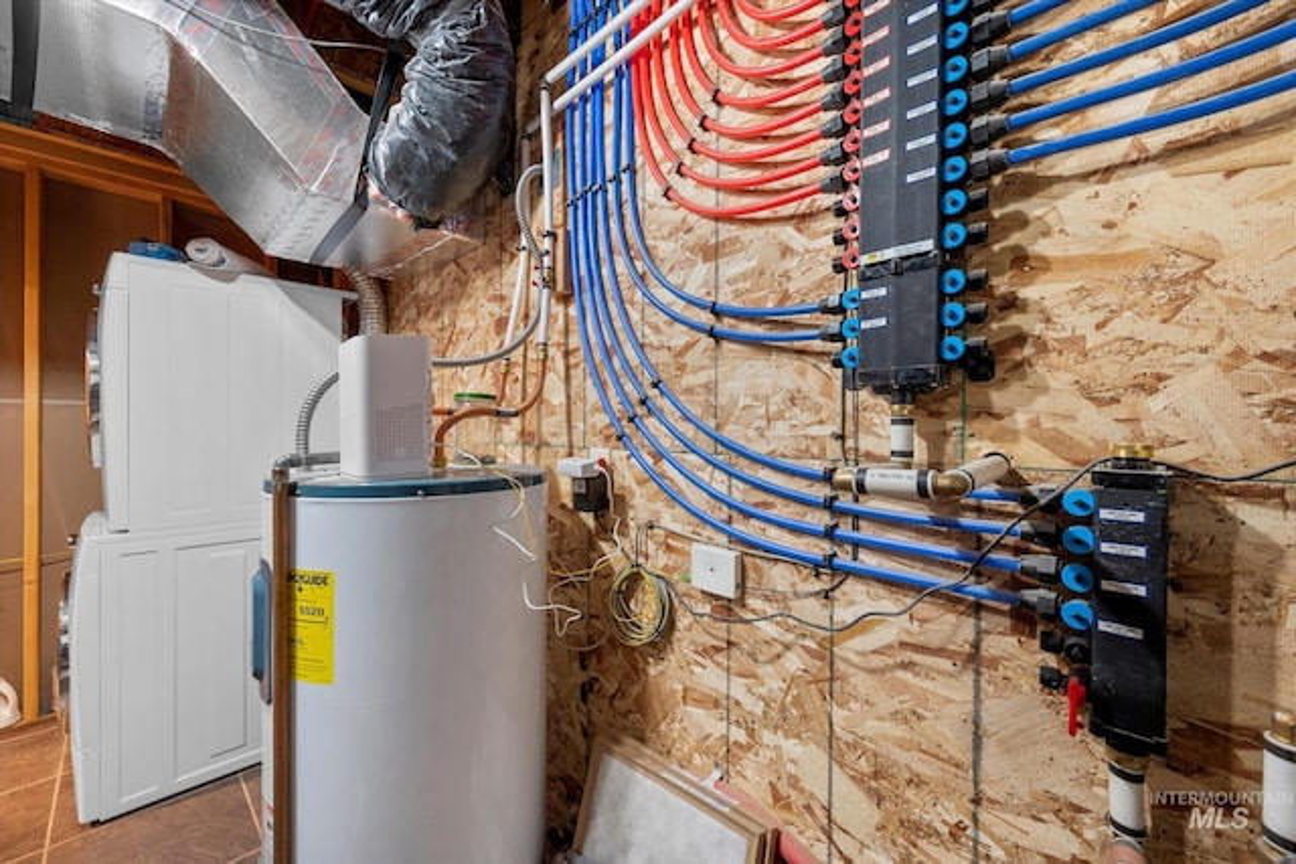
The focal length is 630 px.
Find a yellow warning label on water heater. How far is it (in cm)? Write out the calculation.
Position in the image: (312, 626)
Edge pixels: (312, 571), (312, 682)
Size in pixels = 682 - 571 = 111 px
Actual size ≈ 20.2 cm
Depth = focal length × actual size / size in pixels = 630 × 20.2 / 111 = 114.6 cm
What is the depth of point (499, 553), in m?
1.229
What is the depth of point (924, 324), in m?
0.931
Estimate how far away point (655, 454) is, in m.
1.429
